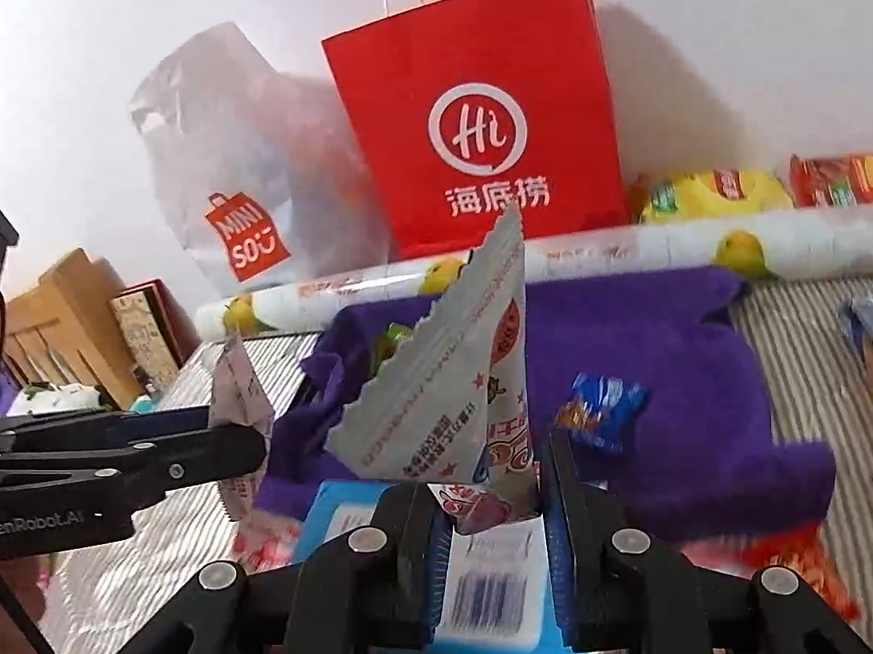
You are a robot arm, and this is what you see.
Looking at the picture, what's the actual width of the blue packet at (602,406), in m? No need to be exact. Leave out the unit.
0.04
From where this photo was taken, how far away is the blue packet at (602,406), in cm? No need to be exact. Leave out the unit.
31
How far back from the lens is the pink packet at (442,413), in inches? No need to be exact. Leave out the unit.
3
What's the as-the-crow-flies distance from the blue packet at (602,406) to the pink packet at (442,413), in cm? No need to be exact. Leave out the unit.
24
